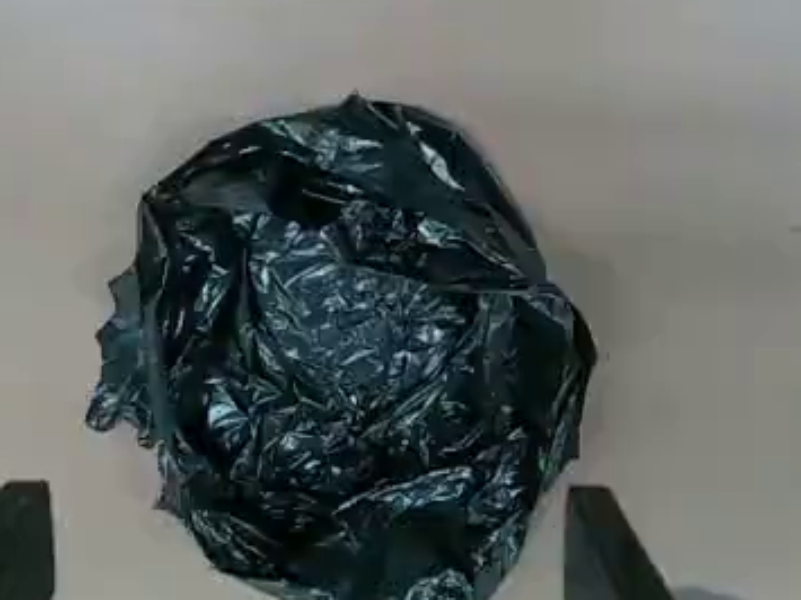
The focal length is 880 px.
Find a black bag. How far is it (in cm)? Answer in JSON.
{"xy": [348, 359], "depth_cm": 64.5}
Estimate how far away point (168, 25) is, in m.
0.60
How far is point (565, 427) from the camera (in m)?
0.59
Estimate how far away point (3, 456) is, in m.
0.67
